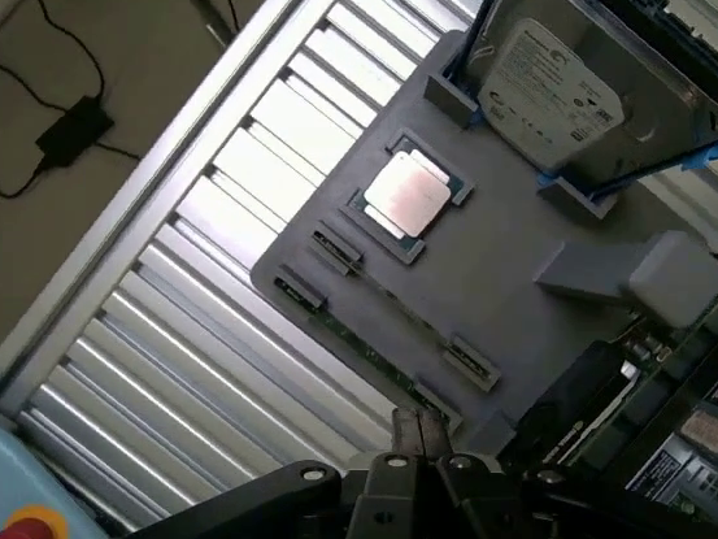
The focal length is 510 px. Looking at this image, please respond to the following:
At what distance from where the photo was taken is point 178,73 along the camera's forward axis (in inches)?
47.73

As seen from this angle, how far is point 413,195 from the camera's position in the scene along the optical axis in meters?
0.31

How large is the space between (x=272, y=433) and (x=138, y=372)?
0.323ft

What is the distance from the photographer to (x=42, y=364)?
0.35 metres

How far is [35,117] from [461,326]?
1.31 meters

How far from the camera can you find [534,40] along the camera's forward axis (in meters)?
0.21

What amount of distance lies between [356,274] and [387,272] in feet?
0.07

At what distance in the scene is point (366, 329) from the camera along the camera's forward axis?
0.33 m

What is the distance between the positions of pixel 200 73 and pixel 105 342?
1.02 meters

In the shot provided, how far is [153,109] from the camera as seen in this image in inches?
47.94

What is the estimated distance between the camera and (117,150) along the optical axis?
1.23 metres

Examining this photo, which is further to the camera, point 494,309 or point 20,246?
point 20,246

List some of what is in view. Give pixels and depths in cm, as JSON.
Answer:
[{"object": "gray tray", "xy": [507, 287], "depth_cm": 32.0}, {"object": "ram", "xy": [374, 346], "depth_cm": 32.7}, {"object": "processor", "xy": [409, 195], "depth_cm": 30.9}]

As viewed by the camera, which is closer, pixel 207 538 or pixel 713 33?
pixel 207 538

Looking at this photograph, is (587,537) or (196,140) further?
(196,140)

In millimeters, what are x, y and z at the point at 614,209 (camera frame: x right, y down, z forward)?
(161, -38, 316)

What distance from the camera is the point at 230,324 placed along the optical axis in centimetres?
34.0

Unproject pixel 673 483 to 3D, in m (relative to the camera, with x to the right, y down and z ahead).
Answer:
(0.192, 0.131, 0.301)
